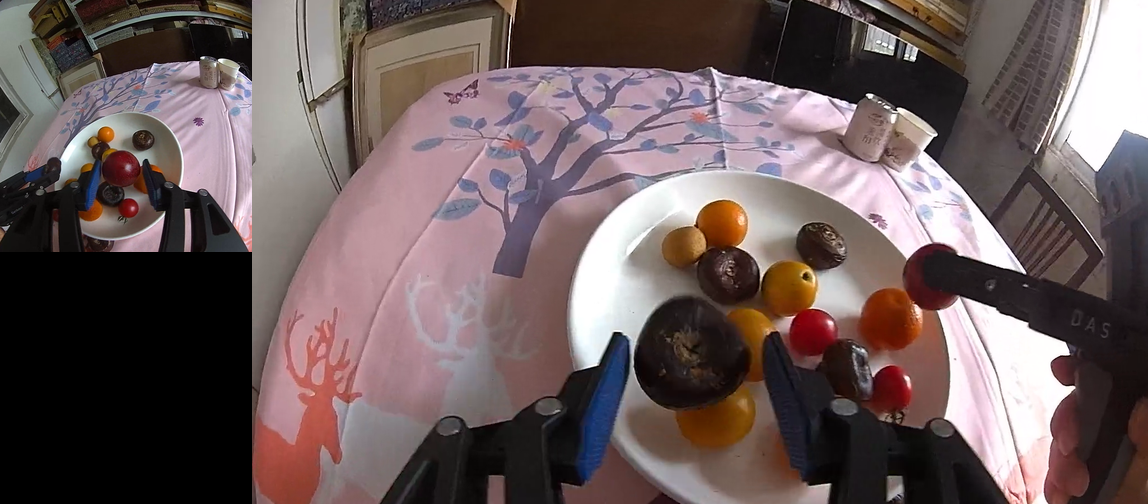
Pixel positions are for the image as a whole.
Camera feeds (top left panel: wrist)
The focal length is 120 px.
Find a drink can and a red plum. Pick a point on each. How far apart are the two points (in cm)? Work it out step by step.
Drink can: pixel (208, 72), depth ≈ 24.0 cm
Red plum: pixel (120, 168), depth ≈ 10.5 cm
Gap in the image plane ≈ 31.7 cm
Depth gap = 24.0 - 10.5 = 13.5 cm
Straight-line distance = sqrt(gap in the image plane^2 + depth gap^2) = sqrt(31.7^2 + 13.5^2) = 34.5 cm
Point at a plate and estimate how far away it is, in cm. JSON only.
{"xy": [170, 141], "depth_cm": 18.8}
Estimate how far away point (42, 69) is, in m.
1.061
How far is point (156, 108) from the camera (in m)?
0.299
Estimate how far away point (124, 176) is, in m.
0.104
